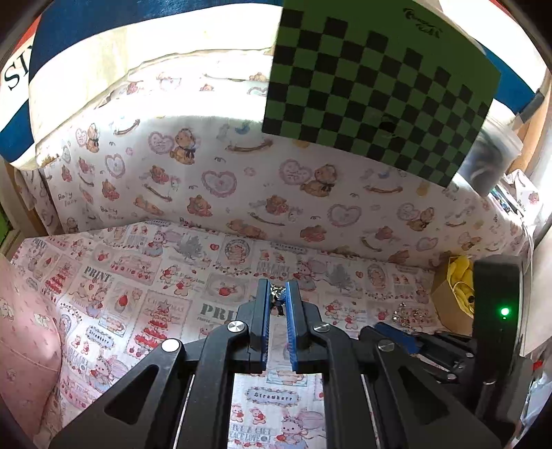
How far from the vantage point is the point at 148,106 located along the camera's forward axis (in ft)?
0.54

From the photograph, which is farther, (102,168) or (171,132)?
(102,168)

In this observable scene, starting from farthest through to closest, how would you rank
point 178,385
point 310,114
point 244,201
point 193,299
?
point 244,201 → point 193,299 → point 310,114 → point 178,385

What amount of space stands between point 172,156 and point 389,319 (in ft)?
0.94

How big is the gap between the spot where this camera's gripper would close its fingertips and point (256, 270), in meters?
0.09

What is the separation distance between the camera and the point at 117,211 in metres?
0.23

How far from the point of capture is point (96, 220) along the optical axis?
243mm

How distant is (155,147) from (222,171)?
0.243 ft

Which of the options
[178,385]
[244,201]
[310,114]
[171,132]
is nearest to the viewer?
[178,385]

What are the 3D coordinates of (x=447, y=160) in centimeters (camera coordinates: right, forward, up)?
(14.3, 12.5, 5.8)

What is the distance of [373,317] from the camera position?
0.20 m

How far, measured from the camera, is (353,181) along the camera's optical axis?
0.594 ft

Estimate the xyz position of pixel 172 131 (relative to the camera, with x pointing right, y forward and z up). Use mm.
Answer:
(-92, 161, 89)

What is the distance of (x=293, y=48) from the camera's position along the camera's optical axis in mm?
90

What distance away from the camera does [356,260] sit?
250 mm

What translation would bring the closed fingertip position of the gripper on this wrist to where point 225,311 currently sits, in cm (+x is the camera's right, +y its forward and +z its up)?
(-4.4, 5.0, -3.8)

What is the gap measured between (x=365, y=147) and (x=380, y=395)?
5.80 inches

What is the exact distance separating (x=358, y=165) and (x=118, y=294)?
0.27 m

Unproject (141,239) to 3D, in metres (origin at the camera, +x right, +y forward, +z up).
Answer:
(-0.163, 0.223, -0.011)

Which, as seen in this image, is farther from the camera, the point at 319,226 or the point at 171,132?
the point at 319,226

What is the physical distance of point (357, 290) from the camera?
0.732 ft

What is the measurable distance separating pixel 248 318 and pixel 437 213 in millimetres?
231

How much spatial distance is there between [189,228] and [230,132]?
13.3 centimetres

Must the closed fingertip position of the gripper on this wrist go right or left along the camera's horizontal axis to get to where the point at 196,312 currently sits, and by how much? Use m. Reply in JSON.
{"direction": "left", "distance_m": 0.071}

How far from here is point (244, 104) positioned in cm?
17.4

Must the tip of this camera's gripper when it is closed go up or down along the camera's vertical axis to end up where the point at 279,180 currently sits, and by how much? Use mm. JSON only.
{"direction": "up", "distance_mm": 80}
